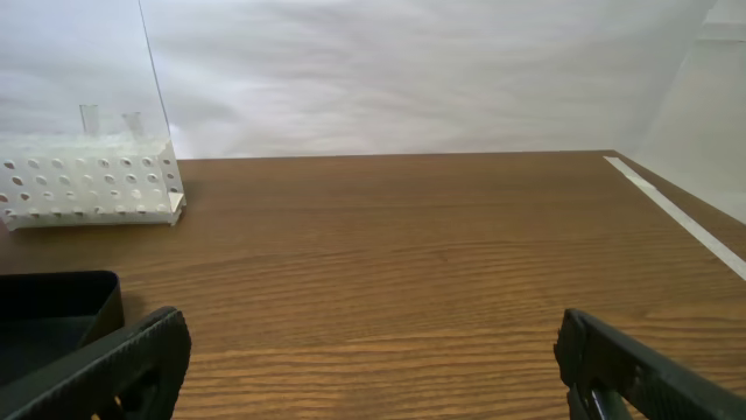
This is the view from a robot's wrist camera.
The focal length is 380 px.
Q: Need to know: does aligning with the black tray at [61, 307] require a leftward move of the jaws?
A: yes
Q: How far must the end effector move forward until its tips are level with the black tray (inches)? Answer in a sentence.
A: Moving straight along its axis, the tool tip reaches the level of the black tray after 5.2 inches.
